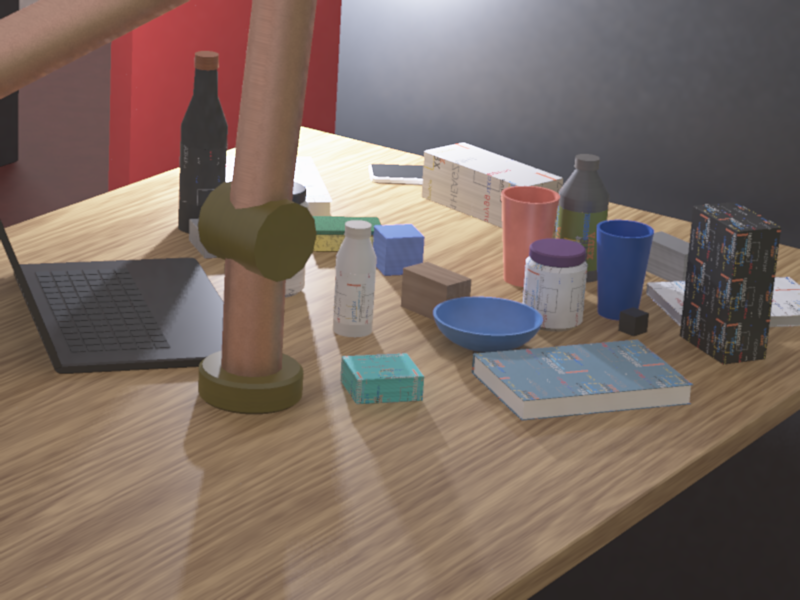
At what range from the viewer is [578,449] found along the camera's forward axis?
2604 mm

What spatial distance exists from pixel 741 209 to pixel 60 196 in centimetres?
290.6

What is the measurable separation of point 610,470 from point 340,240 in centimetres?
70.3

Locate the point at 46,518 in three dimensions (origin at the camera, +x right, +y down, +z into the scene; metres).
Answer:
(-0.337, 0.208, 2.372)

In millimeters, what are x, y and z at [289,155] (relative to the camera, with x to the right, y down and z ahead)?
(-115, -150, 2580)

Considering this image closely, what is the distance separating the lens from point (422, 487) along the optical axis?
8.171ft

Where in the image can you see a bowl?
(487, 323)

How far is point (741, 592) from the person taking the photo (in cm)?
359.9

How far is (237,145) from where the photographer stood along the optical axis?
2587 mm

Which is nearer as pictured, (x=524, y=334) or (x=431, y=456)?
(x=431, y=456)

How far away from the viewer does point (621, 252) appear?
115.75 inches

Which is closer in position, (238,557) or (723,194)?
(238,557)

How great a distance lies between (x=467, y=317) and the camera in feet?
9.56

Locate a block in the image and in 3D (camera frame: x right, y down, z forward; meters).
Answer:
(633,321), at (0.275, 0.025, 2.925)

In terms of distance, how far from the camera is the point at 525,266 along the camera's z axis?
3059 millimetres

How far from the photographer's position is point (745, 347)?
2865 millimetres

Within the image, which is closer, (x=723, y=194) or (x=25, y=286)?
(x=25, y=286)

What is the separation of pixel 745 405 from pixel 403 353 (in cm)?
38.2

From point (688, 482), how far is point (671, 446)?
0.159ft
